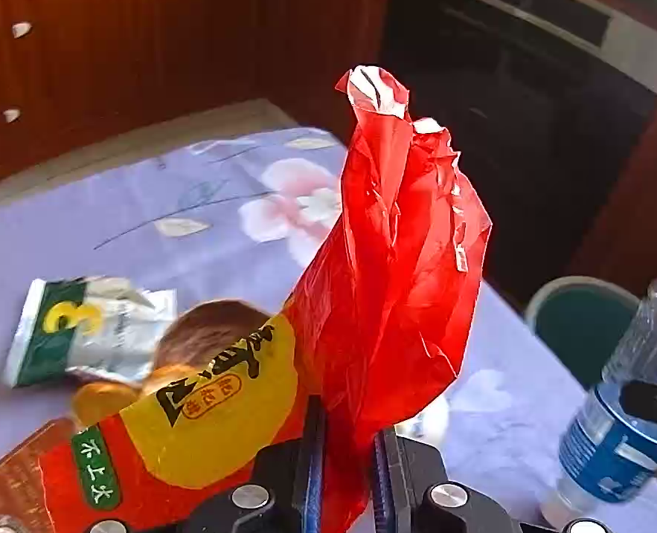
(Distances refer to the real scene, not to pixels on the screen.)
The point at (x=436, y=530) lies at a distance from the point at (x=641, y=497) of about 30.3 cm.
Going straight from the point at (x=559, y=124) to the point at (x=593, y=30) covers 17.7 cm.
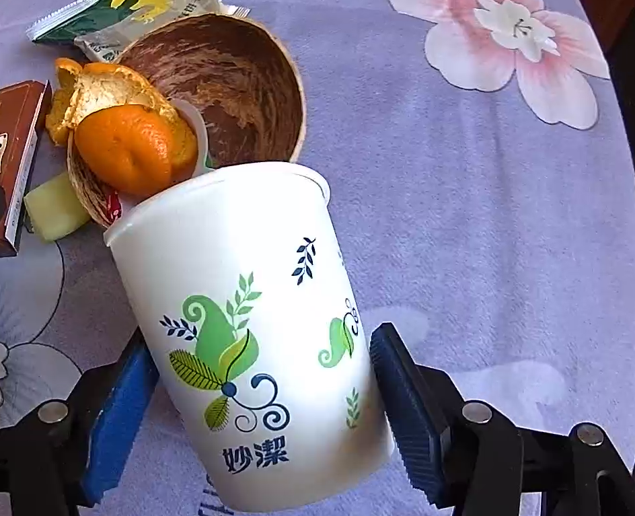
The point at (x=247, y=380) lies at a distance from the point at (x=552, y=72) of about 24.4 cm.
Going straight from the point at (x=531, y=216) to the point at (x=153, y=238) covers 16.3 cm.
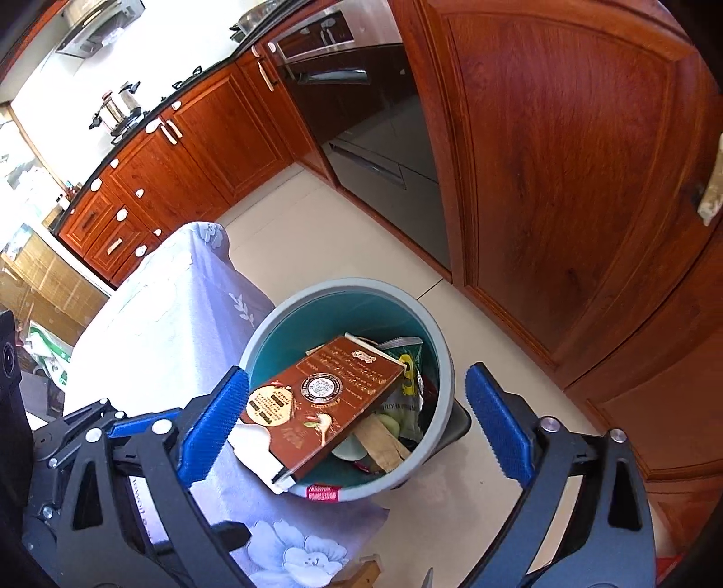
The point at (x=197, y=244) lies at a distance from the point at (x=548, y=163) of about 52.9 cm.
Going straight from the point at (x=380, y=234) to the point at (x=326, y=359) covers 68.5 cm.
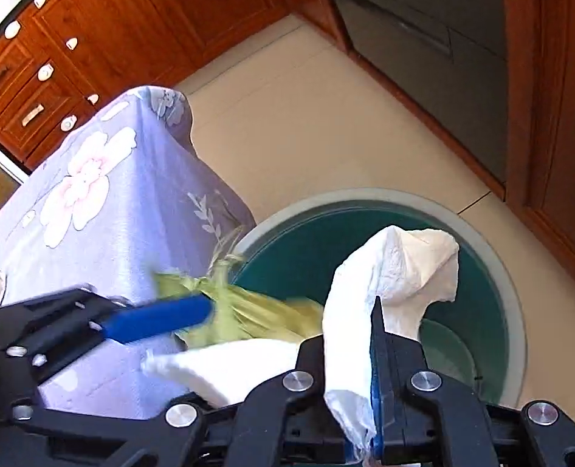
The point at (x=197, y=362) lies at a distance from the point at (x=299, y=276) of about 22.7 cm.
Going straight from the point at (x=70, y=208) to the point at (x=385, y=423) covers 40.7 cm.
